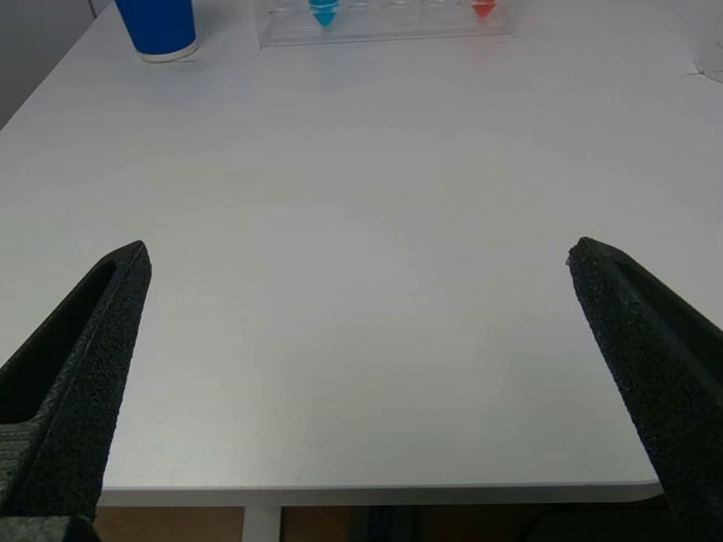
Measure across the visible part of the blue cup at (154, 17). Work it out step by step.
Actual size ≈ 6.2 cm
Edges: (124, 21), (193, 13)
Apparent size = √((193 - 124)² + (21 - 13)²) = 69 px
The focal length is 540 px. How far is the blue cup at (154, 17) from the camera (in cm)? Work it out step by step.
Depth = focal length · actual size / apparent size = 540 · 6.2 / 69 = 48.5 cm
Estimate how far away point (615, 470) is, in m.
0.212
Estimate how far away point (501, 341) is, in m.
0.262
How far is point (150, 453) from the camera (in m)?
0.233
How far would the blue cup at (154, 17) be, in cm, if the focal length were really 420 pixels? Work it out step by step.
Depth = focal length · actual size / apparent size = 420 · 6.2 / 69 = 37.7 cm
